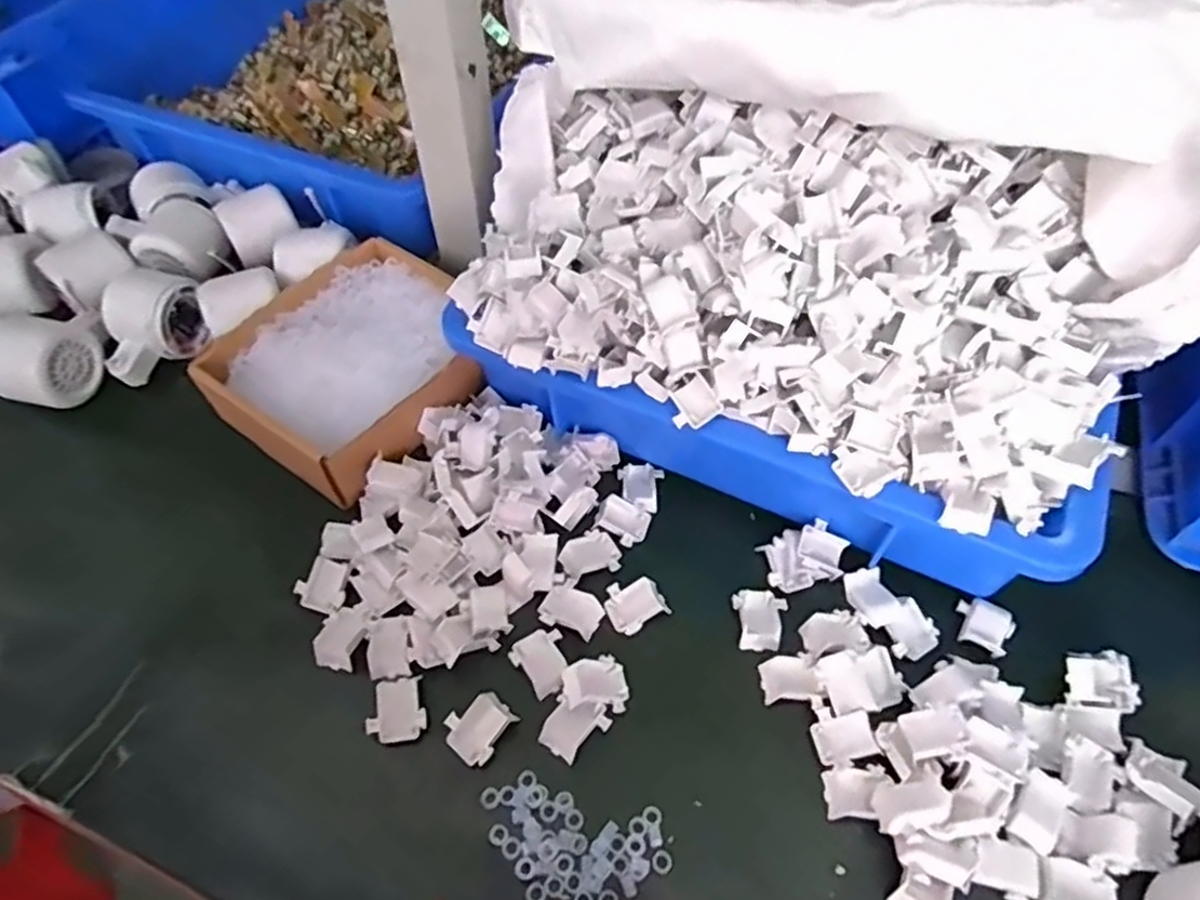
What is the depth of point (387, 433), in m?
0.473
